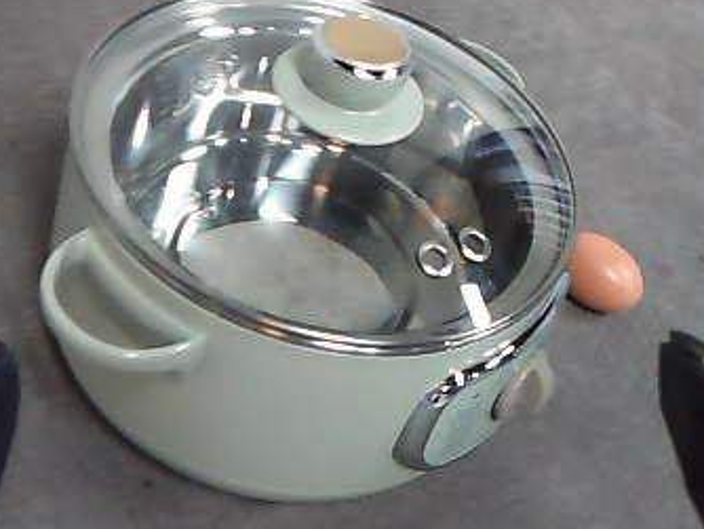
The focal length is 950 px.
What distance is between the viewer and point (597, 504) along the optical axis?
51.5cm

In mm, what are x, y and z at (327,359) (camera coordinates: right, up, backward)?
(-9, -36, -368)

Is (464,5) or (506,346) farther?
(464,5)

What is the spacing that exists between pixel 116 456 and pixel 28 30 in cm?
33.1

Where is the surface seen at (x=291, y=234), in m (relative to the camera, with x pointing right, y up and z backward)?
(-0.035, 0.017, -0.563)

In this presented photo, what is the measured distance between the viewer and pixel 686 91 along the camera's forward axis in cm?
80.5

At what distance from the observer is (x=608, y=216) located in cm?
67.2

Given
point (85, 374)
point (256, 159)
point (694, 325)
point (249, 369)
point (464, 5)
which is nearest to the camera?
point (249, 369)

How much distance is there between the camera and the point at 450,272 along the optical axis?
52.1 centimetres

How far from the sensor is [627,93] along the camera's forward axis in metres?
0.78

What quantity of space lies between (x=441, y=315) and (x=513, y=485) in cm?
9.7

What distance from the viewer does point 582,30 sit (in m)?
0.83

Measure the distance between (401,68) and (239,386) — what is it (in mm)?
148

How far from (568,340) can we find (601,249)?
6.1 centimetres

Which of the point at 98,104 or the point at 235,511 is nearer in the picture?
the point at 98,104

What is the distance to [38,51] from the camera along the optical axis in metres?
0.64

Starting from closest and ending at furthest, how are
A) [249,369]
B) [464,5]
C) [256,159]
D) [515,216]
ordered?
1. [249,369]
2. [515,216]
3. [256,159]
4. [464,5]

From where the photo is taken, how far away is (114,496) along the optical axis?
0.45 meters

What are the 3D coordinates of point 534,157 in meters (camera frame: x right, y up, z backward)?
(0.095, 0.056, -0.495)

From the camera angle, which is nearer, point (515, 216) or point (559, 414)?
point (515, 216)

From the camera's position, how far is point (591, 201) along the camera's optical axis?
2.224ft

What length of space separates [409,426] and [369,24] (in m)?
0.17

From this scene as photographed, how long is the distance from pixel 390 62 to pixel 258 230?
188 millimetres
